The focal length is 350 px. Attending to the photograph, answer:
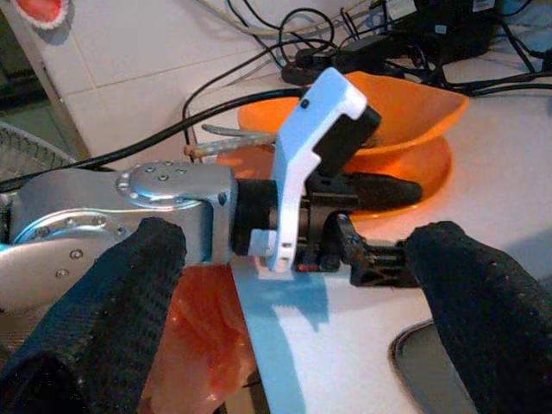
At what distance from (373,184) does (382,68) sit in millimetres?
318

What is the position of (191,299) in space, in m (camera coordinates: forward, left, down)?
(0.391, 0.097, 0.108)

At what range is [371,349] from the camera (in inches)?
7.16

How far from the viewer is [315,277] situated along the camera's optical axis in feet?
0.758

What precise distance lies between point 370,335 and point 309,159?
0.103 meters

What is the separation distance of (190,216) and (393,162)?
17.7 centimetres

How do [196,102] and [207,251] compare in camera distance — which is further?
[196,102]

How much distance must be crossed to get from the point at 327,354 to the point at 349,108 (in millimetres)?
128

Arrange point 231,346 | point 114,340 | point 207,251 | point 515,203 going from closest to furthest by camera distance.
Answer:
point 114,340 → point 207,251 → point 515,203 → point 231,346

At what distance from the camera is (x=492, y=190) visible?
0.270 m

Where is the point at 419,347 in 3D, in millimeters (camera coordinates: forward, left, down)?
(174, -72, 72)

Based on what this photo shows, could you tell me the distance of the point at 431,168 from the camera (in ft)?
0.942

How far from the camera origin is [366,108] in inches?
6.09

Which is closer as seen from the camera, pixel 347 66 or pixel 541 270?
pixel 541 270

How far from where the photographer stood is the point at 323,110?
16.2 centimetres

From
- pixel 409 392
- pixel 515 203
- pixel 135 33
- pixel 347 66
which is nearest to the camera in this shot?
pixel 409 392

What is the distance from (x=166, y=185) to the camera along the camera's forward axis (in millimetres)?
177

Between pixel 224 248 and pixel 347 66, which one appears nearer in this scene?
pixel 224 248

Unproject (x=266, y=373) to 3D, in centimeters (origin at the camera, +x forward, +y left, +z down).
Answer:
(18.4, 0.6, 9.0)

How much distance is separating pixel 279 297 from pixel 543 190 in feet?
0.709

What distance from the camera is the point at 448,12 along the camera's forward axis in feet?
1.750

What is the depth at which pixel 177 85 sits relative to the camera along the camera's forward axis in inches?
26.57

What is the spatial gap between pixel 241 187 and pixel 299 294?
0.268 ft
